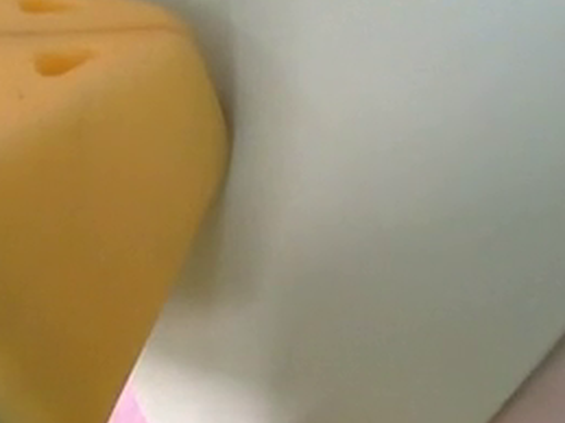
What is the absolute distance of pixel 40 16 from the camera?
0.079 metres

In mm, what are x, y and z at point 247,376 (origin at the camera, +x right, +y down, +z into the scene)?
(-4, 19, 99)

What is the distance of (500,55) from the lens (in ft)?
0.210

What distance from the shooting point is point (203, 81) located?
8.3 cm

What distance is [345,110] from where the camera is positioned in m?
0.077

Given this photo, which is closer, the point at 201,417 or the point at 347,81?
the point at 347,81

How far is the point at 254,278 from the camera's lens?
0.094m

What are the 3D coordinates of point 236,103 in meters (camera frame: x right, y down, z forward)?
(-0.005, -0.011, 0.089)

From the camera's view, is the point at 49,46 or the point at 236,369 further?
the point at 236,369

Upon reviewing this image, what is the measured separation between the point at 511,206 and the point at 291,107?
0.025 metres

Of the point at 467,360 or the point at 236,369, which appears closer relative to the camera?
the point at 467,360

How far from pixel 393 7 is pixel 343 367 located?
0.117ft

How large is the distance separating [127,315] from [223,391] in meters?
0.031

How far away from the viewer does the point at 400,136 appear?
0.073 m

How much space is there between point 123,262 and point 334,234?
0.020 meters

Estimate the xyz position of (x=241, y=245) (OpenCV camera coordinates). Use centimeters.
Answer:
(-0.5, 0.4, 9.4)

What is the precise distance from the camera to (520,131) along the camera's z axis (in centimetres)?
6.4

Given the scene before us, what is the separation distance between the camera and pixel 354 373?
8.4 cm

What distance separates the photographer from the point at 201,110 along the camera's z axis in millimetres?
83

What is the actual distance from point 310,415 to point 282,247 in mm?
18
